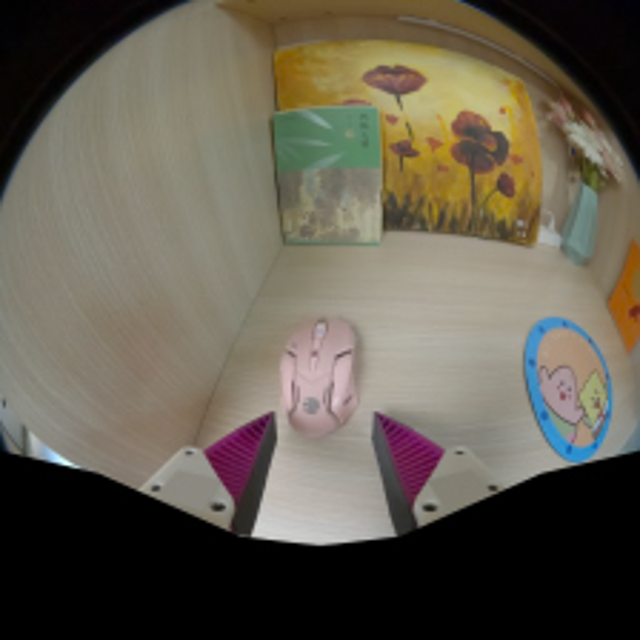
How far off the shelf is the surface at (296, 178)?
Relative to the shelf, the height of the surface at (296, 178) is 115 millimeters.
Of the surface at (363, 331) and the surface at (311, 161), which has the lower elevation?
The one that's lower is the surface at (363, 331).
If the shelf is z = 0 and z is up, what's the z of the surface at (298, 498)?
Relative to the shelf, the height of the surface at (298, 498) is 0 millimeters.
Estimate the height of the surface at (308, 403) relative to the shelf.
The surface at (308, 403) is 30 millimeters above the shelf.
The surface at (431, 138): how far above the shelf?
Measured up from the shelf, the surface at (431, 138) is at 176 millimeters.
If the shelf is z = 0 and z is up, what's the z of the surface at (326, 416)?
Relative to the shelf, the height of the surface at (326, 416) is 24 millimeters.
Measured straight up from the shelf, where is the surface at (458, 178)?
Measured up from the shelf, the surface at (458, 178) is at 110 millimeters.
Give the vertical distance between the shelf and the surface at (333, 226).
Relative to the shelf, the height of the surface at (333, 226) is 34 millimeters.
